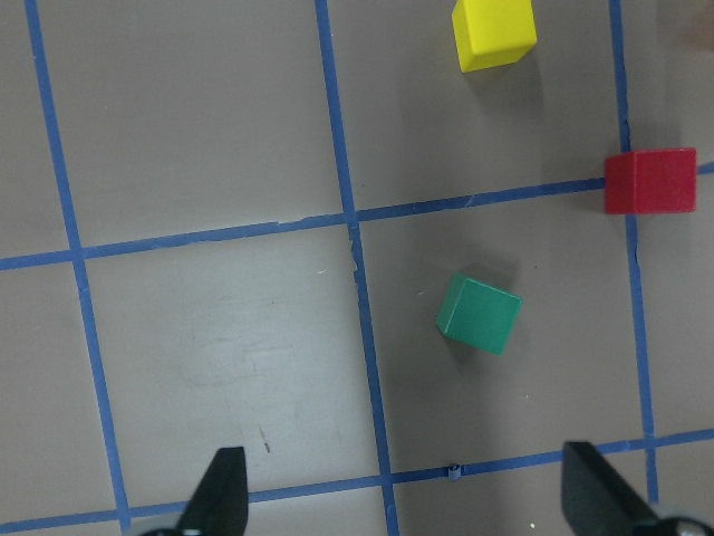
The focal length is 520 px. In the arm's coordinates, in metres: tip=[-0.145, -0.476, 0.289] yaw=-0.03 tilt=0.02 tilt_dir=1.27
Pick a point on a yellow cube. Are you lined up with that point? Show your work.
Yellow cube: at (494, 30)
Going straight down, the gripper lands at: (372, 305)
Gap right in the picture: about 0.091 m
Gap up in the picture: about 0.215 m
Picture right, in the arm's axes = (cos(yaw), sin(yaw)) = (cos(-0.03), sin(-0.03)) = (1.000, -0.030)
Picture up, in the arm's axes = (-sin(yaw), cos(yaw)) = (0.030, 1.000)
Move = gap right * picture right + gap up * picture up = 0.091 * (1.000, -0.030) + 0.215 * (0.030, 1.000) = (0.097, 0.212) m
New position = tip + move = (-0.145, -0.476) + (0.097, 0.212) = (-0.048, -0.264) m
Distance to move = sqrt(0.097^2 + 0.212^2) = 0.233 m
Lined up (within 0.02 m)? 0.233 >= 0.02, so no
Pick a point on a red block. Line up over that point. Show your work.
Red block: at (645, 181)
Going straight down, the gripper lands at: (372, 305)
Gap right in the picture: about 0.208 m
Gap up in the picture: about 0.103 m
Picture right, in the arm's axes = (cos(yaw), sin(yaw)) = (cos(-0.03), sin(-0.03)) = (1.000, -0.030)
Picture up, in the arm's axes = (-sin(yaw), cos(yaw)) = (0.030, 1.000)
Move = gap right * picture right + gap up * picture up = 0.208 * (1.000, -0.030) + 0.103 * (0.030, 1.000) = (0.211, 0.097) m
New position = tip + move = (-0.145, -0.476) + (0.211, 0.097) = (0.066, -0.379) m
Distance to move = sqrt(0.211^2 + 0.097^2) = 0.232 m
Lined up before moving (within 0.02 m)? 0.232 >= 0.02, so no
